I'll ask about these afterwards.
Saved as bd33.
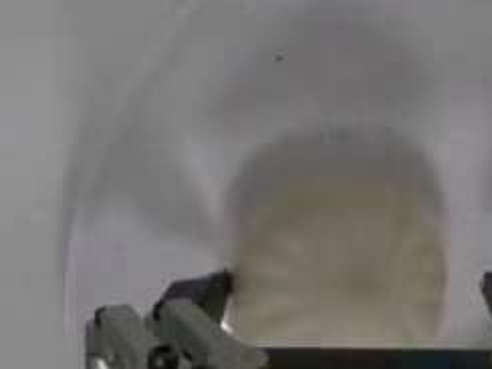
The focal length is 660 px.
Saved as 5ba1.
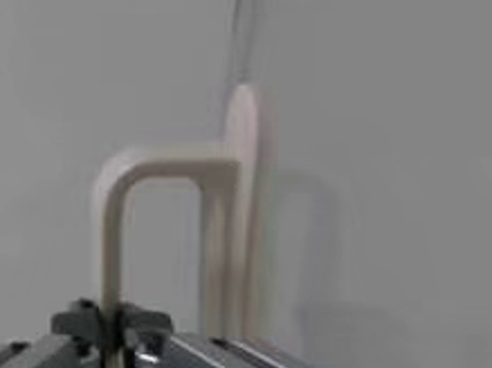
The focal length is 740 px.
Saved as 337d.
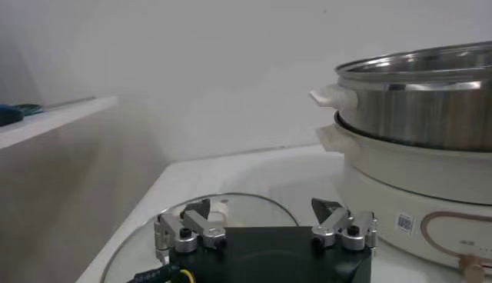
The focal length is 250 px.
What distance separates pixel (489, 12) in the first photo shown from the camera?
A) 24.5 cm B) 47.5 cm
A
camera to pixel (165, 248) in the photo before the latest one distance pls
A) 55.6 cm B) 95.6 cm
A
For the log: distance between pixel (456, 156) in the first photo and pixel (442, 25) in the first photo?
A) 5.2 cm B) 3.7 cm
A
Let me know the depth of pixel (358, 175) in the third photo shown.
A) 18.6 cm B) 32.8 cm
B
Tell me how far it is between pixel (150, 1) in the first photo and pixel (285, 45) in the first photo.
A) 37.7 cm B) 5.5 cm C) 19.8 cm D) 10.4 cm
B
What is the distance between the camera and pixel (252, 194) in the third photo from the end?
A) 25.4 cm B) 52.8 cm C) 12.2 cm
A
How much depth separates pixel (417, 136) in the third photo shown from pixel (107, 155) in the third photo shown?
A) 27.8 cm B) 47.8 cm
B
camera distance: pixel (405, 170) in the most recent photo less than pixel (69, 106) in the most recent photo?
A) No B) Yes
B
